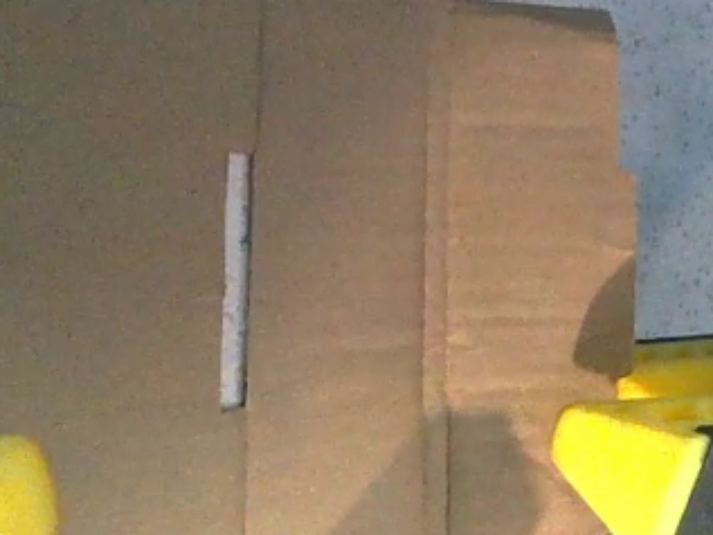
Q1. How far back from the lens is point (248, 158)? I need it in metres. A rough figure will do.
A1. Its depth is about 0.21 metres.

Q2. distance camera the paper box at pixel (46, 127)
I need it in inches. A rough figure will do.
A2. The camera is 7 inches from the paper box at pixel (46, 127).

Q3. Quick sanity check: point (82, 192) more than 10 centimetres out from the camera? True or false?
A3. true

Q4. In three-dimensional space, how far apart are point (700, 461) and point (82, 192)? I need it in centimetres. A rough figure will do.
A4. I get 14 centimetres.

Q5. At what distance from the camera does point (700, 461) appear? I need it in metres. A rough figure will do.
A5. Point (700, 461) sits about 0.19 metres away.

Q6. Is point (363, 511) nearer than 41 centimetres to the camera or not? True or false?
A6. true

